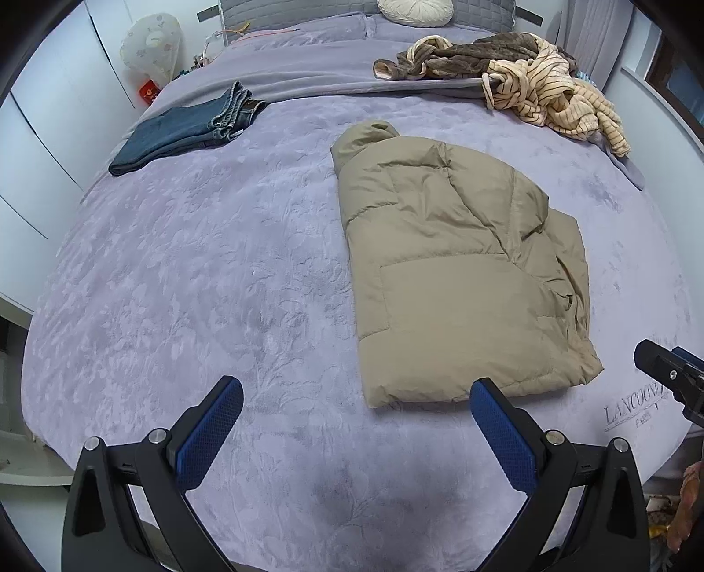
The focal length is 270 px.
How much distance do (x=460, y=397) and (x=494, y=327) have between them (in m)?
0.069

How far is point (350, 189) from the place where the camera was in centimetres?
30.0

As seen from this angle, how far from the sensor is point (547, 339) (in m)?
0.214

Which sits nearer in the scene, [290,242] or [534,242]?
[534,242]

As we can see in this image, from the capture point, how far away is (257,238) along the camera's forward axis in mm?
355

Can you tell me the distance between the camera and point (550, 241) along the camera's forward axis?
26.0 cm

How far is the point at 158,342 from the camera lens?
312 mm

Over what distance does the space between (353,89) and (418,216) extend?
498mm

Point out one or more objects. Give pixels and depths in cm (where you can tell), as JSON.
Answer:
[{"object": "tan puffer jacket", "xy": [458, 281], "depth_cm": 23.7}, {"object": "lilac bed cover", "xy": [198, 272], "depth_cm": 34.6}, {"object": "round cushion", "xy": [414, 8]}]

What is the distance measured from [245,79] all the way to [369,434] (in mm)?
879

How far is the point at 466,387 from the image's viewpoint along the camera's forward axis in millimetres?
202

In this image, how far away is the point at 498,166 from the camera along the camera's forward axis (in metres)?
0.254

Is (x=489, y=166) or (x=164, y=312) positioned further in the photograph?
(x=164, y=312)

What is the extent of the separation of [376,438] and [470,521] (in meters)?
0.160

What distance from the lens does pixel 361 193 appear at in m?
0.283

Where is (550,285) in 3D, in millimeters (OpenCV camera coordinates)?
(202, -15, 227)

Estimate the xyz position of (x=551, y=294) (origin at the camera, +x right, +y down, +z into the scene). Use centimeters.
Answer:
(20.0, -0.6, 22.4)

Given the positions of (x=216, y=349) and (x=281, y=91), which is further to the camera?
(x=281, y=91)
